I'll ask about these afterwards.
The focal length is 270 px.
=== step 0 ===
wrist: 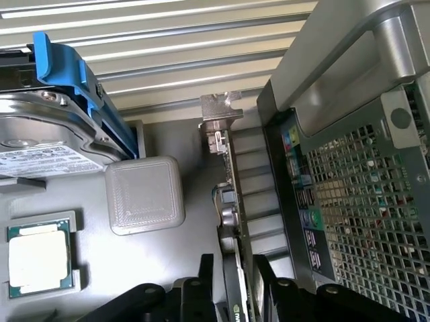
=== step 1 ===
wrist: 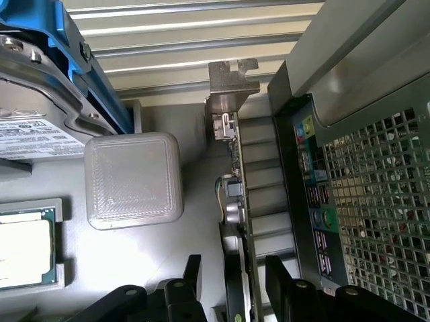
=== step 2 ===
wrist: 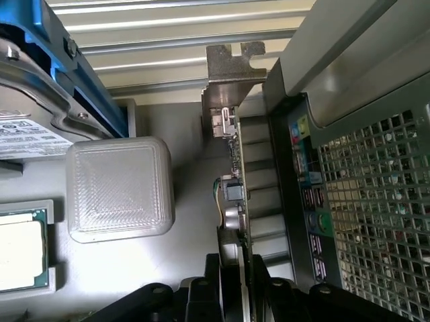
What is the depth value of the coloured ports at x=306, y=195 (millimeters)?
~203 millimetres.
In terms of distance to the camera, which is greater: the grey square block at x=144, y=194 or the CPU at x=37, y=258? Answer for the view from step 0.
The CPU.
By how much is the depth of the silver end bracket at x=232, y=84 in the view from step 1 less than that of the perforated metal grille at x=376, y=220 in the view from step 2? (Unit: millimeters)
30 millimetres.
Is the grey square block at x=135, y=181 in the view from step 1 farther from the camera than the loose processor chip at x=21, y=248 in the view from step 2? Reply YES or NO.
NO.
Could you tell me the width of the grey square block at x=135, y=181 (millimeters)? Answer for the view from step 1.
~29 millimetres.
